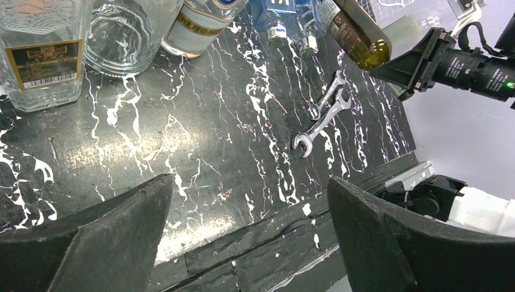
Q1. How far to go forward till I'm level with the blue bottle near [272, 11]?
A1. 347mm

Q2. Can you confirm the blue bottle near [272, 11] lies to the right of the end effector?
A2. yes

